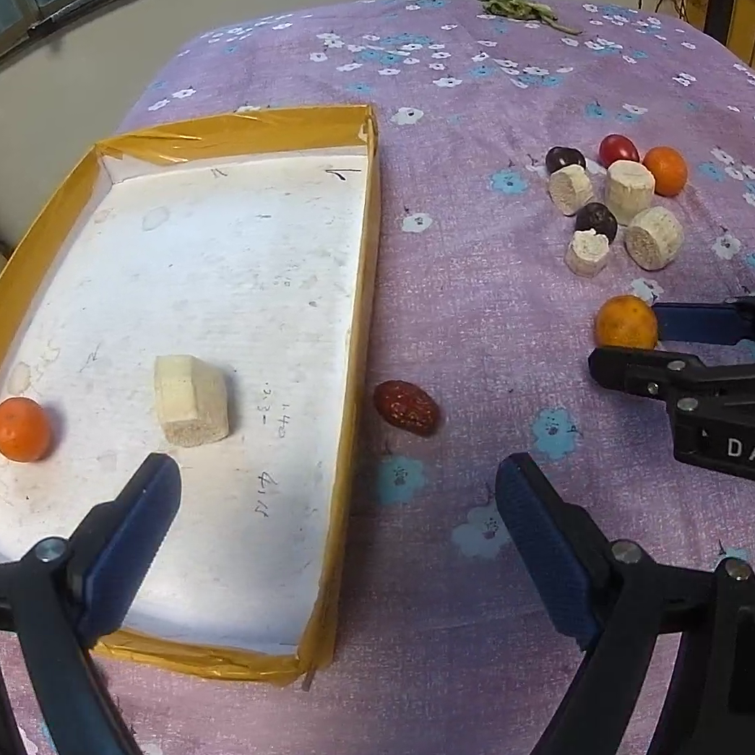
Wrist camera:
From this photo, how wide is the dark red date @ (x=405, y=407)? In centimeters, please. Maybe 1.9 centimeters.
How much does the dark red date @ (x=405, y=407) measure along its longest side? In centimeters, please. around 3.0 centimeters
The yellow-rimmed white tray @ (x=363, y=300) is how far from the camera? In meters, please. That's 0.184 meters.
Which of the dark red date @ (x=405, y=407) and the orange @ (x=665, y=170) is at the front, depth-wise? The dark red date is closer to the camera.
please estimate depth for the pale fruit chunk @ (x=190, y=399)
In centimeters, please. It's roughly 17.3 centimeters from the lens.
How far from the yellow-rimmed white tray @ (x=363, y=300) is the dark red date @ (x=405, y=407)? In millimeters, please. Around 47 millimeters, point to point.
